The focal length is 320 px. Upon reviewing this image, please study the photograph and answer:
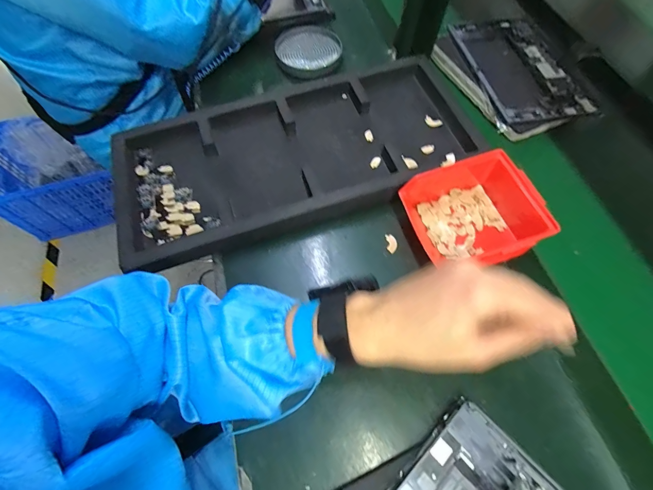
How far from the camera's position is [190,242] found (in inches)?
14.90

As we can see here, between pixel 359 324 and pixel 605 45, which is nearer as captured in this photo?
pixel 359 324

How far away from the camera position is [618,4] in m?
1.143

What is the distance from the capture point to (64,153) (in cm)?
118.7

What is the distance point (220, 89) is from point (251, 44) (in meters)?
0.094

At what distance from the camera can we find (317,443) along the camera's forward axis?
0.320m

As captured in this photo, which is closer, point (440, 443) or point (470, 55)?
point (440, 443)

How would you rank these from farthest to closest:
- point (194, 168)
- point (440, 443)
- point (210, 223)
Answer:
1. point (194, 168)
2. point (210, 223)
3. point (440, 443)

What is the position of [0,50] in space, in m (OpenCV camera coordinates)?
(-0.534, -0.319, 0.528)

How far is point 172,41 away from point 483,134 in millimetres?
494

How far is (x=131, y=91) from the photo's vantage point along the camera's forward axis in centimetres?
60.7

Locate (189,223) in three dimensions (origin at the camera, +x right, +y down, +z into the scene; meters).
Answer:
(-0.175, -0.027, 0.413)

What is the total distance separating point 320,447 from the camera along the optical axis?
12.53 inches

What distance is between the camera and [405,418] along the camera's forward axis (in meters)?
0.325

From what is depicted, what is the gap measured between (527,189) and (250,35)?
0.503 meters

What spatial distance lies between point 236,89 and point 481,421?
596mm

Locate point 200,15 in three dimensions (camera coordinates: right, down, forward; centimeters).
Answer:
(-18.5, -33.9, 47.5)

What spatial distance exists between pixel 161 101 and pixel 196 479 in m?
0.617

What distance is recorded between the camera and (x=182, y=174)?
1.483 ft

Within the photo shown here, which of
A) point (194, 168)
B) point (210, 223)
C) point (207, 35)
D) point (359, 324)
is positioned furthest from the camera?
point (207, 35)

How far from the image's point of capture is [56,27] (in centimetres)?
49.8

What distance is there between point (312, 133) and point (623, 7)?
142.6cm

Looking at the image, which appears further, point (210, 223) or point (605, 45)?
point (605, 45)
